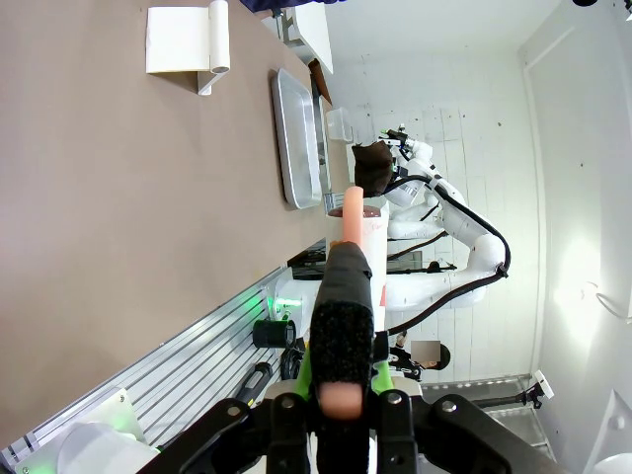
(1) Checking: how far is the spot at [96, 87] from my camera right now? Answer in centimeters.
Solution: The spot at [96, 87] sits about 30.6 centimeters away.
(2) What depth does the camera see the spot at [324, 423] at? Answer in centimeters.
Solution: 9.9 centimeters or so.
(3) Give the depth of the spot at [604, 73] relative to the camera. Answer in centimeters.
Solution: That's 179.0 centimeters.
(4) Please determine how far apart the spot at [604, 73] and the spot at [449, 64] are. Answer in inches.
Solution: The distance is about 77.8 inches.
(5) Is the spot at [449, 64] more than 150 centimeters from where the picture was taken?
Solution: yes
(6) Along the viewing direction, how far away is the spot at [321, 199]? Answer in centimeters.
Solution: 117.7 centimeters or so.
